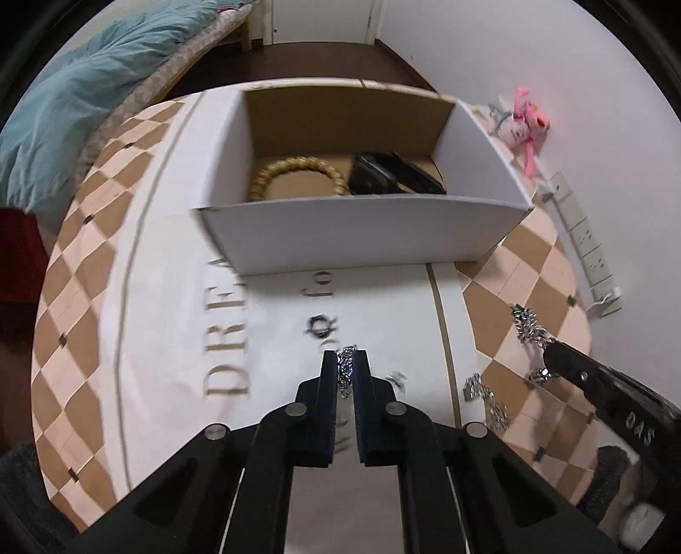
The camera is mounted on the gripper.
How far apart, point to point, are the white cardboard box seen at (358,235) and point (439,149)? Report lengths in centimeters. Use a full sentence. The estimated distance from point (439,149) to the white cardboard box seen at (358,235) is 14.7 cm.
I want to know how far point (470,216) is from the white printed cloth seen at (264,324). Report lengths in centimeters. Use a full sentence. The actual distance between point (470,216) and the white printed cloth seen at (264,324) is close to 13.2 cm.
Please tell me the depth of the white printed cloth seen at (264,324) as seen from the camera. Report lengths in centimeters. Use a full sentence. The distance between the lens and the white printed cloth seen at (264,324) is 15.0 cm.
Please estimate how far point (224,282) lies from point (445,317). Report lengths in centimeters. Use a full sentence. The estimated distance from point (445,317) to point (224,282) is 14.7 cm.
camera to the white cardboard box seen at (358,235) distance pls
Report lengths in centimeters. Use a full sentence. Along the camera's viewing axis, the white cardboard box seen at (358,235) is 13.3 cm out.
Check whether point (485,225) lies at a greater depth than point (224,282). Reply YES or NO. NO
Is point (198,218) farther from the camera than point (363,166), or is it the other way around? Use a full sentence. Between point (363,166) and point (198,218), the one that lies farther from the camera is point (363,166).
